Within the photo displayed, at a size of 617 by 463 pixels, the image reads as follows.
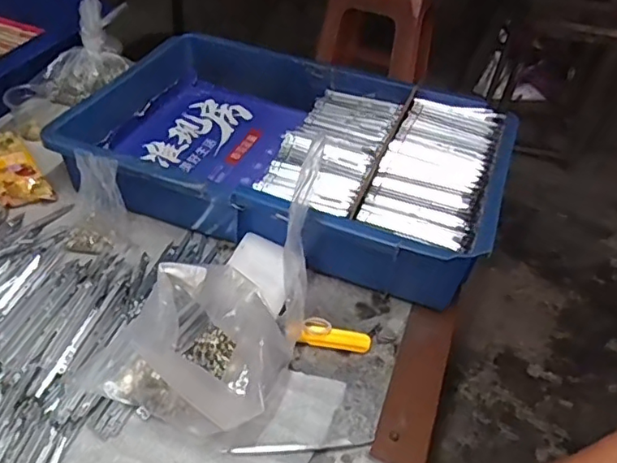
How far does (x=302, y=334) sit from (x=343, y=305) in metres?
0.060

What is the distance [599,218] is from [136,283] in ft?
4.620

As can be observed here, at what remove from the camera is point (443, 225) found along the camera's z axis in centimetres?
50.6

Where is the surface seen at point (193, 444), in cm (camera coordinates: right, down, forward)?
(-8.0, 14.8, 39.5)

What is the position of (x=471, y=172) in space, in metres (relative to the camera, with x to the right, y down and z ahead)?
(0.155, -0.056, 0.557)

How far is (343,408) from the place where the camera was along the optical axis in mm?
438

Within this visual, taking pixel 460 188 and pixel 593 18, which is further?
pixel 593 18

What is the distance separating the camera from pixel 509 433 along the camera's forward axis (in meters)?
1.121

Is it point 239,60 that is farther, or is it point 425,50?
point 425,50

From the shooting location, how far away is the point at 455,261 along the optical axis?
0.465m

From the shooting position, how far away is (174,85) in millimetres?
721

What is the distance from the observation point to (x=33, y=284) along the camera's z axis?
459 mm

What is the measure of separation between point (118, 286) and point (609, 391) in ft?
3.615

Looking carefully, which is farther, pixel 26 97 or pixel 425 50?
pixel 425 50

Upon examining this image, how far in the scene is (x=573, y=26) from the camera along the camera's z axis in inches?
57.14

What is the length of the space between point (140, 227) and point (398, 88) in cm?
33.0

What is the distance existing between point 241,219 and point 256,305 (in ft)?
0.348

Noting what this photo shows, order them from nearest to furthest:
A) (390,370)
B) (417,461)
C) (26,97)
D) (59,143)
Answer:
1. (417,461)
2. (390,370)
3. (59,143)
4. (26,97)

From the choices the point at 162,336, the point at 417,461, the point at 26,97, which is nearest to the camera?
the point at 162,336

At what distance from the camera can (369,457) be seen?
408 mm

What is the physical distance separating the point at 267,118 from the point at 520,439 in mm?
806

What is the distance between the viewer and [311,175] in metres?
0.413

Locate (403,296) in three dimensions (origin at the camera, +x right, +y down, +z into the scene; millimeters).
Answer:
(84, 58, 516)
